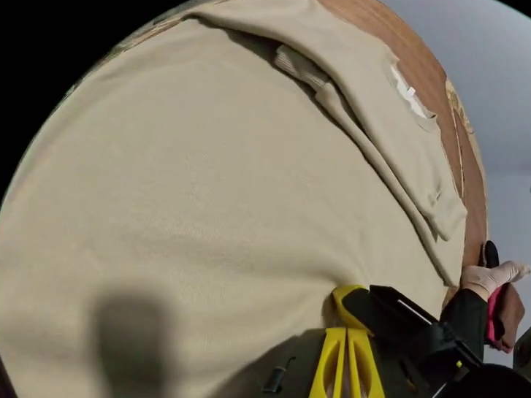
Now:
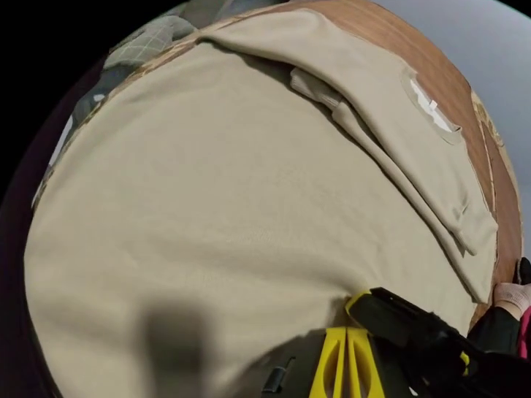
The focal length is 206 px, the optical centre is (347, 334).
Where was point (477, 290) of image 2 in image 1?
[448, 274]
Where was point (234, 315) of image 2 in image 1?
[217, 316]
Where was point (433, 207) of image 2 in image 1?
[410, 193]
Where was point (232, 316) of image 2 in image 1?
[215, 318]
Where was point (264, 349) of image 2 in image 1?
[252, 351]
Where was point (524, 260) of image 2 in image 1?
[489, 243]
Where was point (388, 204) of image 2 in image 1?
[369, 190]
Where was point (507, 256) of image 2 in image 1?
[473, 239]
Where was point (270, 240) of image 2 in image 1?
[252, 229]
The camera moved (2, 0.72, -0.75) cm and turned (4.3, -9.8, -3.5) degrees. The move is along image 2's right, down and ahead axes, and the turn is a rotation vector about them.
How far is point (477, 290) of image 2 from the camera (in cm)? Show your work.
Match in image 1: (448, 274)
Lens distortion: too large to triangulate
Depth by eye ≈ 35.4 cm
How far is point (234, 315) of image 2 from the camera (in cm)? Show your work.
Match in image 1: (217, 316)
Lens distortion: too large to triangulate
Depth by eye ≈ 12.9 cm
